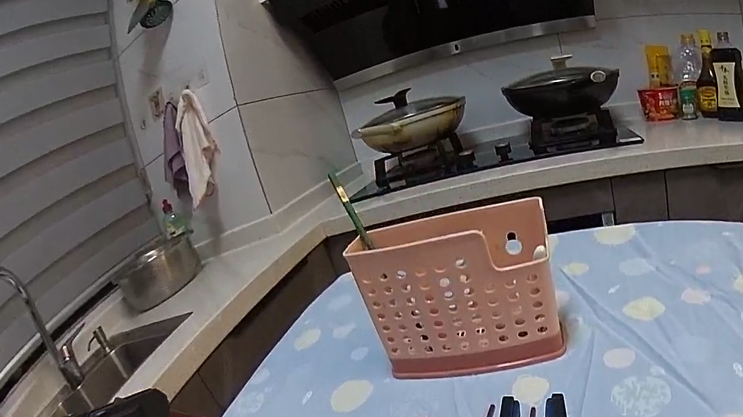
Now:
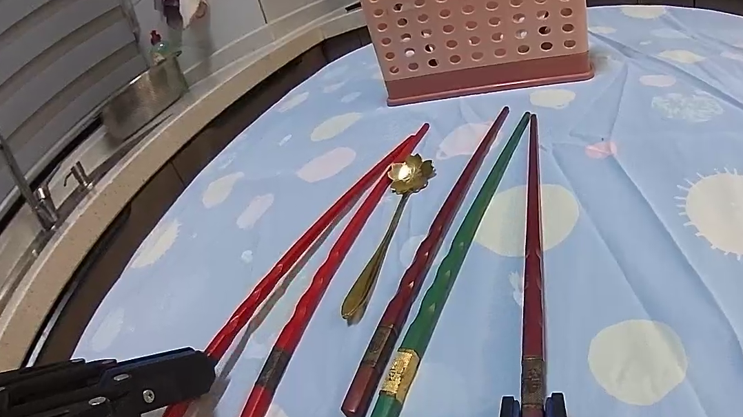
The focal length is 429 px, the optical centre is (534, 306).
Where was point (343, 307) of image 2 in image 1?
out of view
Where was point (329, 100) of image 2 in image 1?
[341, 351]
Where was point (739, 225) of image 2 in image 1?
out of view
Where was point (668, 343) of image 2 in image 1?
out of view
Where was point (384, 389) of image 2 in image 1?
out of view
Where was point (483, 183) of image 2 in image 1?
out of view
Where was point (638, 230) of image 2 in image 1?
out of view
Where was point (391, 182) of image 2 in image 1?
out of view
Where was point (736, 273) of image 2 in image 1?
out of view
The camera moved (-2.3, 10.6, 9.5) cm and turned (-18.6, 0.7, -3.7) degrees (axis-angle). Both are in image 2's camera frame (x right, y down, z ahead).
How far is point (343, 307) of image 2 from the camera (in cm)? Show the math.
Match in image 1: out of view, so can't triangulate
Estimated depth ≈ 17.3 cm
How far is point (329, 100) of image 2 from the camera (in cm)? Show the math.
Match in image 1: (341, 351)
Lens distortion: too large to triangulate
Estimated depth ≈ 39.3 cm
